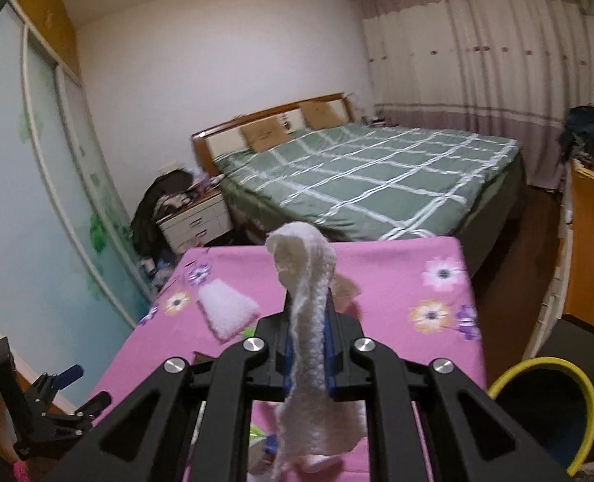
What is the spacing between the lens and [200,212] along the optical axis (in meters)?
2.011

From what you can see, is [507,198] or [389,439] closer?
[389,439]

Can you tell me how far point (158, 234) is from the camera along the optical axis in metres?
1.919

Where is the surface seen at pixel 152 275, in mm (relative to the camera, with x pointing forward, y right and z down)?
(1926, -1247, 300)

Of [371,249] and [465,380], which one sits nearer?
[465,380]

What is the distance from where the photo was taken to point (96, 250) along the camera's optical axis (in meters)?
1.056

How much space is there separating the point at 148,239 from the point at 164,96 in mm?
1331

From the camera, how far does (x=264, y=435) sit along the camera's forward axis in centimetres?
20.0

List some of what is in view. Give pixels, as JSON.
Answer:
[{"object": "yellow-rimmed bin", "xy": [558, 405]}, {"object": "white paper towel", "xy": [306, 334]}, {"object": "wooden desk", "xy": [591, 252]}]

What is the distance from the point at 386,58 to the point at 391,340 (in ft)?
11.627

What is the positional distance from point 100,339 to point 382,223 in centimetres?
108.1

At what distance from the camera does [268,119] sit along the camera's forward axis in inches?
93.05

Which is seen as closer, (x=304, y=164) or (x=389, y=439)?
(x=389, y=439)

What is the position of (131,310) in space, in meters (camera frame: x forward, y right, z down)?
(1.198, -0.954, 0.403)

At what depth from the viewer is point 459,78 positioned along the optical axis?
1952mm

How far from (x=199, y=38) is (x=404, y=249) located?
2.673 meters

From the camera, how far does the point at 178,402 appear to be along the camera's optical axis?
54 millimetres

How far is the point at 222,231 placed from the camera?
2.183 metres
